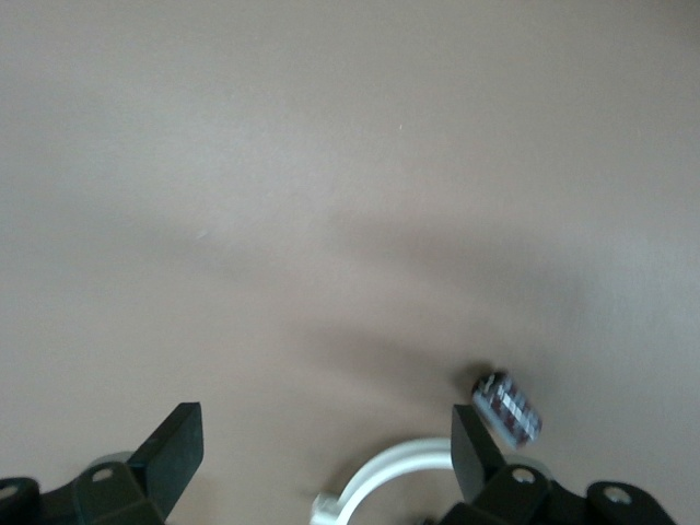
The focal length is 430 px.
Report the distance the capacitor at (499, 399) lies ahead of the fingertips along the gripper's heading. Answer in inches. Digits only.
5.2

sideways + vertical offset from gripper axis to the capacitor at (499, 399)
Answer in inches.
right: 4.5, down: 1.7

